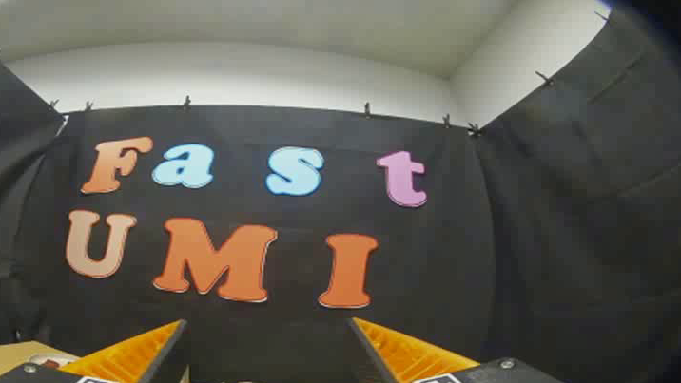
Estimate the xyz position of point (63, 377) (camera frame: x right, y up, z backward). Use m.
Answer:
(-0.076, -0.063, -0.046)

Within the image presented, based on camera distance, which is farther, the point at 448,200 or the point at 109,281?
the point at 448,200

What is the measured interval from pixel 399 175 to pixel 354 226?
12.08 inches

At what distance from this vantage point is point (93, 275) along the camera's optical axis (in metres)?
0.758

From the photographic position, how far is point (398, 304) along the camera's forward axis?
98.0 cm

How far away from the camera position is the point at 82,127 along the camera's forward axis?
3.161 feet

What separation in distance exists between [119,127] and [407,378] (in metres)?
1.343

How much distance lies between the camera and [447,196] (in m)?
1.182

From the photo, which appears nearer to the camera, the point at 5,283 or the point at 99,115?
the point at 5,283

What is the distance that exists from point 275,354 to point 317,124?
3.126 ft

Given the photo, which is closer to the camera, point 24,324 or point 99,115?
point 24,324

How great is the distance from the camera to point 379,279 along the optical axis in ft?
3.276

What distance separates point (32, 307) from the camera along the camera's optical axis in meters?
0.602

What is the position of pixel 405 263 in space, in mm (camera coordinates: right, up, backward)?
(235, -278, -1044)

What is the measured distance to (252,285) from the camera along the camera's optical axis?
88.6 centimetres

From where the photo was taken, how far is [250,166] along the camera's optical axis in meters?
1.052

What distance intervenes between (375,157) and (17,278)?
146.8 centimetres

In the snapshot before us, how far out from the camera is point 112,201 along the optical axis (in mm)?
880

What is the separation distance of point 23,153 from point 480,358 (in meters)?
1.998

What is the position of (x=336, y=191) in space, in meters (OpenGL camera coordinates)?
(-0.014, 0.000, -1.086)

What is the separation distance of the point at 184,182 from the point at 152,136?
0.285 m
